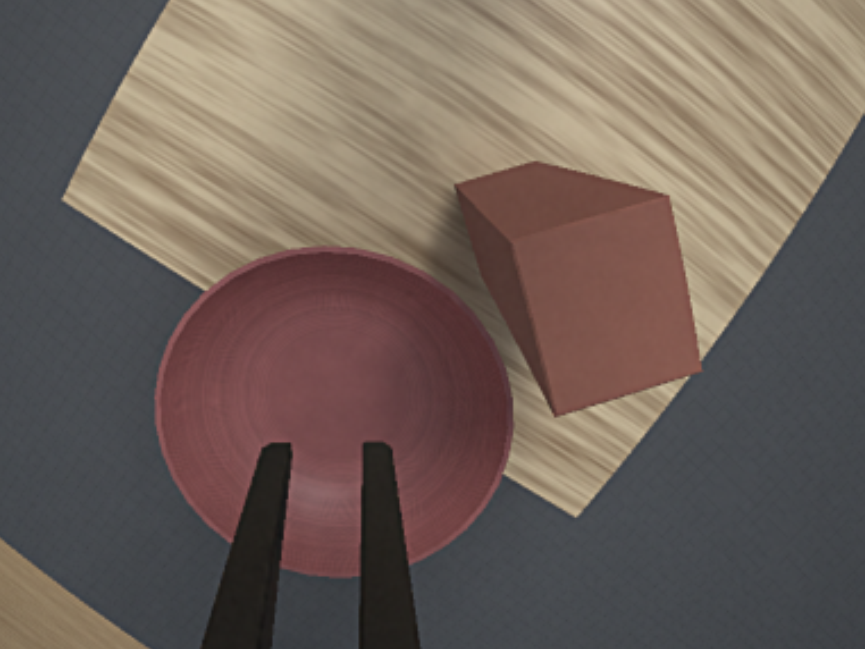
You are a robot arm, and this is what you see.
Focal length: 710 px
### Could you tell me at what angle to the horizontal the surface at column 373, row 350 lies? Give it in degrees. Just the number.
1

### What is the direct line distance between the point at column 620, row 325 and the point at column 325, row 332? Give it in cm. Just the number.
22.2

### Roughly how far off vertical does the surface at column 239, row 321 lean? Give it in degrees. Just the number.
47

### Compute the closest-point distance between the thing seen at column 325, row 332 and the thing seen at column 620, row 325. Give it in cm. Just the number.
1.2

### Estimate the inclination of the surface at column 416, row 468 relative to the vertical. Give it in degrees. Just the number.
55

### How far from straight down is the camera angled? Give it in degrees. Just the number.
16

